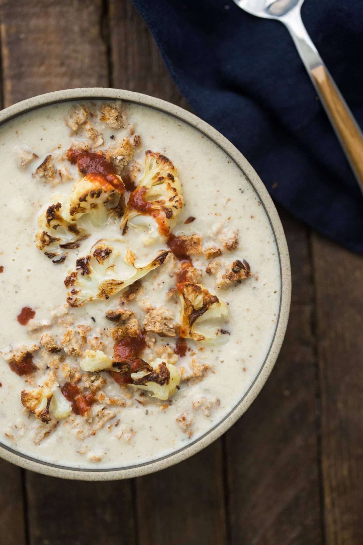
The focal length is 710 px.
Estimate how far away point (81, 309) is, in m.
0.307
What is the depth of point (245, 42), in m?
0.348
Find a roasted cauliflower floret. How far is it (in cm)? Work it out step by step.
Pixel: (103, 274)
Edges: (66, 287), (166, 251)
Size in the image = √((166 − 66)² + (287 − 251)²) = 106 px
Actual size ≈ 4.5 cm
Depth = focal length × actual size ÷ size in the image = 710 × 4.5 ÷ 106 = 30.1 cm
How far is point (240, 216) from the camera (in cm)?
30.9
